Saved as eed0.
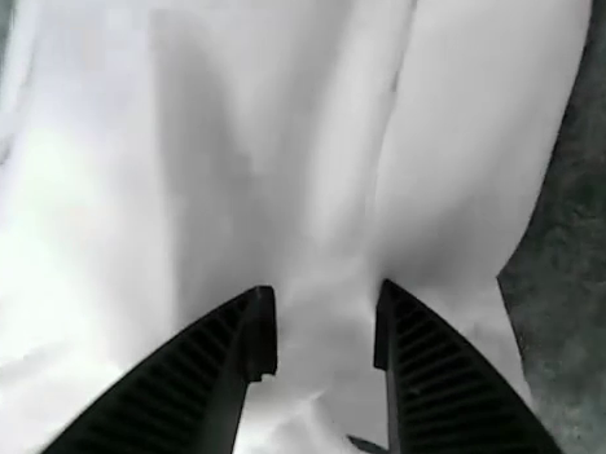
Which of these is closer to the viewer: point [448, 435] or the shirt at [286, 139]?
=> point [448, 435]
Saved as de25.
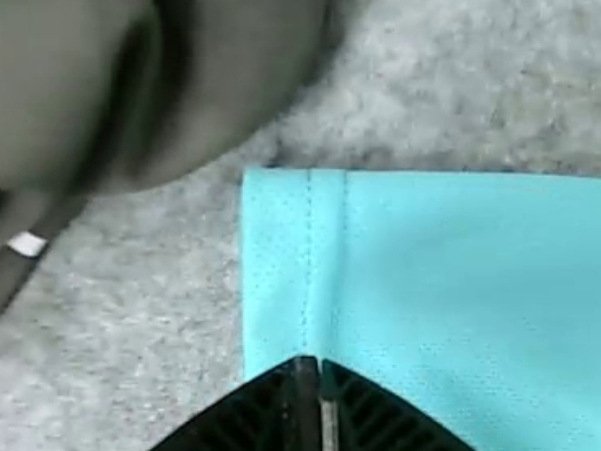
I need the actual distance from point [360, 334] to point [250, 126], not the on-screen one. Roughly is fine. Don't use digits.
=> five centimetres
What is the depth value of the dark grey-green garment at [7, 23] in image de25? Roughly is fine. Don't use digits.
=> ten centimetres
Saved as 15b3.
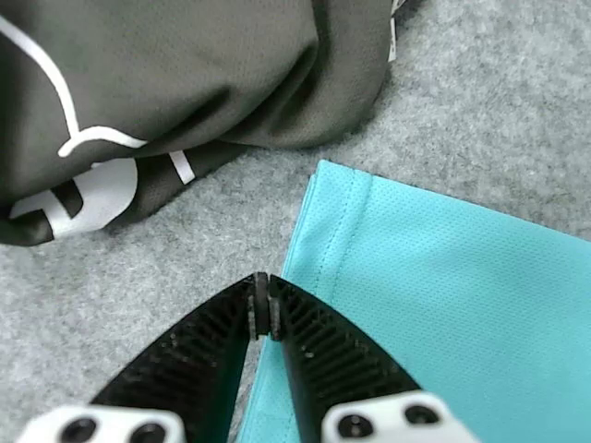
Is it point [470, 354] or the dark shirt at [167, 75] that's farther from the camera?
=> point [470, 354]
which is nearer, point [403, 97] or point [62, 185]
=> point [62, 185]
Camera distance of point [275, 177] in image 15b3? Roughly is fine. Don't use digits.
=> fifteen centimetres
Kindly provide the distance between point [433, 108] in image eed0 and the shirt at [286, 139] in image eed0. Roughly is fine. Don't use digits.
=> three centimetres
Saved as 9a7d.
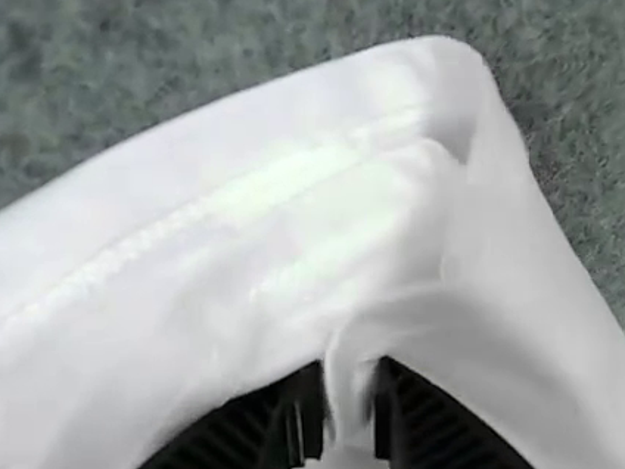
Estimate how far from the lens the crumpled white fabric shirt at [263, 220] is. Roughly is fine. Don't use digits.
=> twelve centimetres
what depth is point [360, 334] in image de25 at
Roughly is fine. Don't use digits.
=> fourteen centimetres
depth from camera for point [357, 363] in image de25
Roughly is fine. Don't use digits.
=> fourteen centimetres
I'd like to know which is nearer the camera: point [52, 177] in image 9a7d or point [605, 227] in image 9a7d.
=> point [52, 177] in image 9a7d
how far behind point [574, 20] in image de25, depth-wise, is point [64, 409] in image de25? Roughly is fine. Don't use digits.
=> three centimetres
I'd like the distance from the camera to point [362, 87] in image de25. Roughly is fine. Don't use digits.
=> fourteen centimetres
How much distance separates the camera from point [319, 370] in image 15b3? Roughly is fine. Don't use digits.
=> nine centimetres
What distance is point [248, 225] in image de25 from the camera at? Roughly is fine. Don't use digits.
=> fourteen centimetres
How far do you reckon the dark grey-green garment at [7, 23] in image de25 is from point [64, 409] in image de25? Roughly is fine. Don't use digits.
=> nine centimetres
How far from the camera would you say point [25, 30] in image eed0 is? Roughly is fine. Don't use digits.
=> fifteen centimetres
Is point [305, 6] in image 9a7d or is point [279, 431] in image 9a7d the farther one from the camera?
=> point [305, 6] in image 9a7d
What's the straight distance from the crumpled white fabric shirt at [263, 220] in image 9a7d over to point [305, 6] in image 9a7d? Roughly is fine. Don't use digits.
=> four centimetres
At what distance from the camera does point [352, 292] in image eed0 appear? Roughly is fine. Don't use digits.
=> fourteen centimetres
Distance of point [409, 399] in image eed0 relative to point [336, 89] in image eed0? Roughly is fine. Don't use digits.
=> seven centimetres
